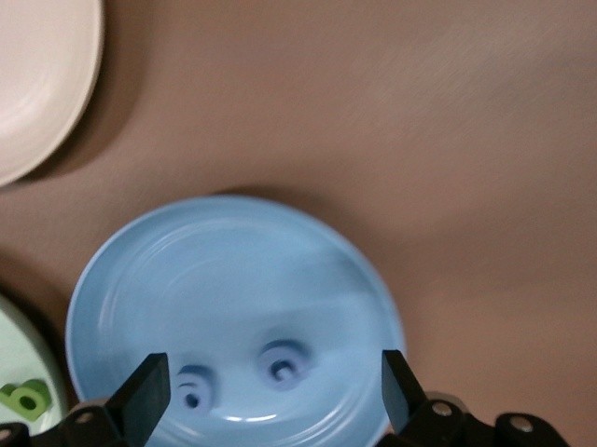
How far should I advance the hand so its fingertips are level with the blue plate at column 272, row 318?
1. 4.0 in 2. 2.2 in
2
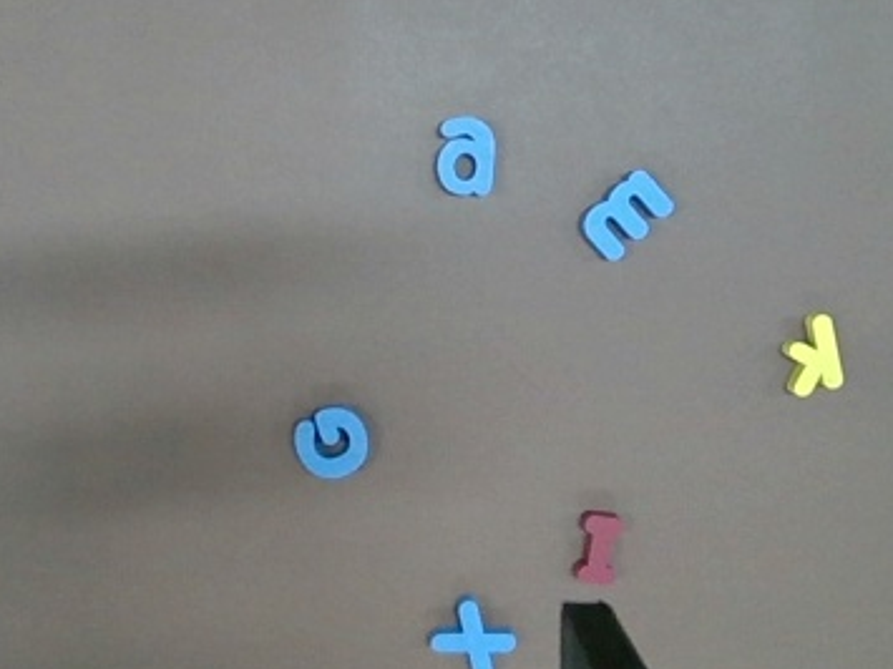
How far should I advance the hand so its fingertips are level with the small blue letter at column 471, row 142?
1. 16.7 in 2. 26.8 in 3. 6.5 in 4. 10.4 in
4
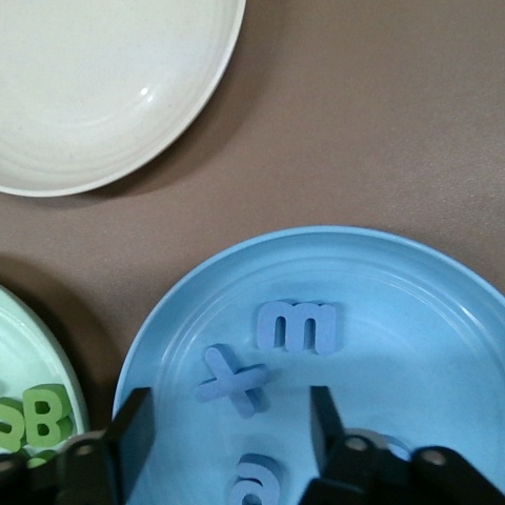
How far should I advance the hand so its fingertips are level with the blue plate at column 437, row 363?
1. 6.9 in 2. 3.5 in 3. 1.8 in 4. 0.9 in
4
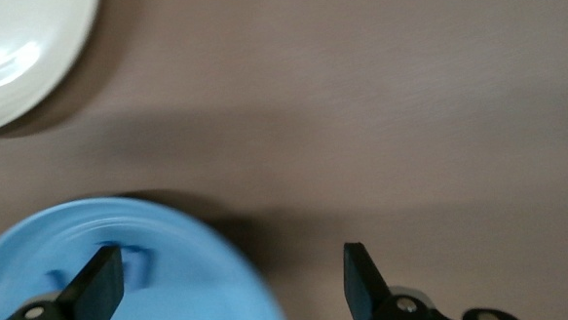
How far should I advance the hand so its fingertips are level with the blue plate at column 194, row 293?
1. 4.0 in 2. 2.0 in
2
